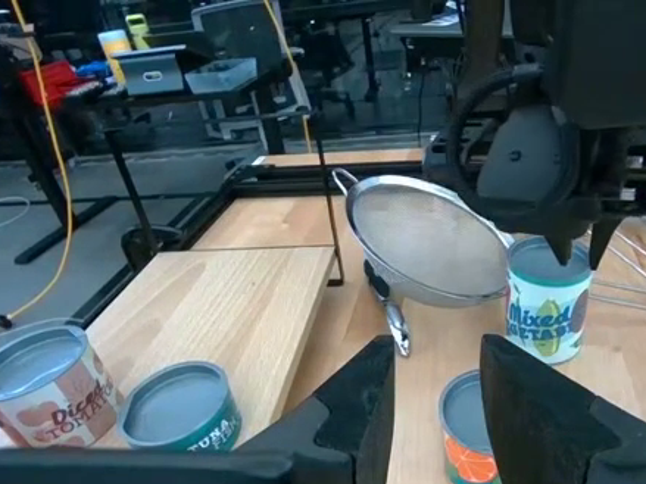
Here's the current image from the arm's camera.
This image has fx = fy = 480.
According to the wrist camera, the orange can @ (474, 443) sits relative to the claw's center line at 13.1 cm down.
The side of the gripper that the orange can @ (474, 443) is on is the right.
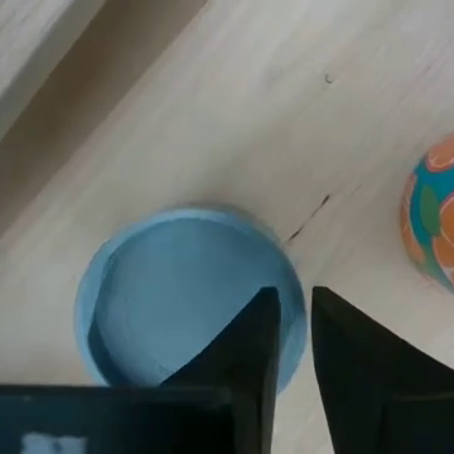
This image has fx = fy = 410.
The side of the gripper that the short can @ (184, 296) is on is the left.
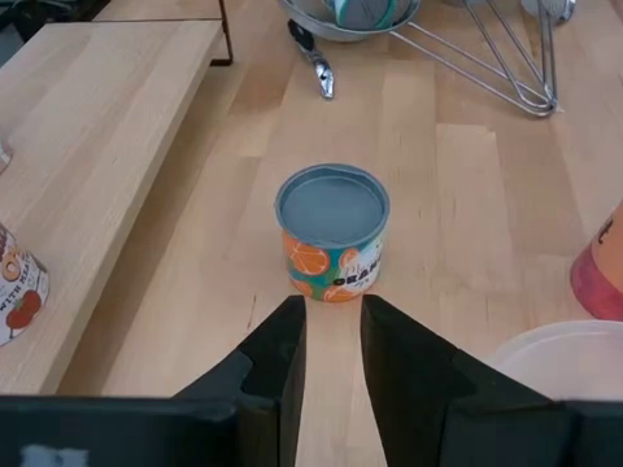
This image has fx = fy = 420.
The side of the gripper that the orange-labelled can is on is the right.
